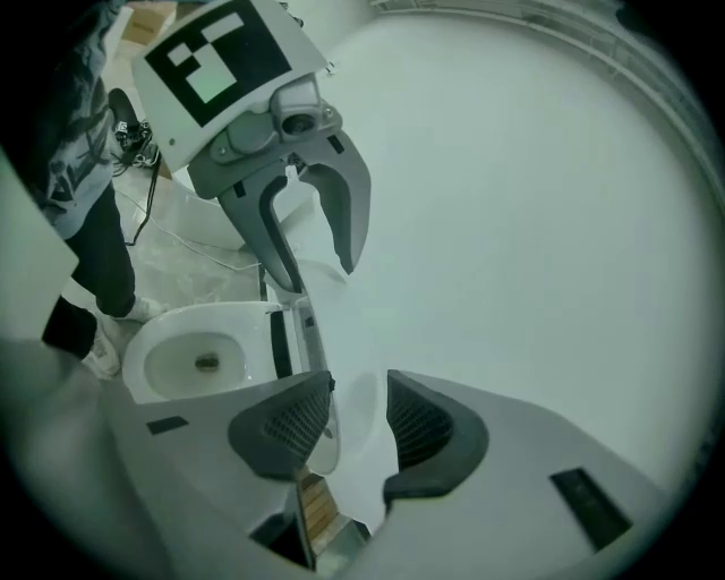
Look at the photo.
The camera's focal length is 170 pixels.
Q1. what is distance of the point at 293,342 to the camera
Report lengths in cm. Reply in plain English.
A1. 52.8 cm.

Q2. please estimate depth for the point at 357,188
Report lengths in cm. Reply in plain English.
A2. Close to 12.2 cm.

Q3. Report the depth difference of the point at 373,158 with respect to the point at 264,321. Report lengths in cm. Reply in plain English.
A3. 14.5 cm farther.

Q4. What's the range from the camera to the point at 241,242? Report lengths in cm. Reply in plain English.
A4. 88.6 cm or so.

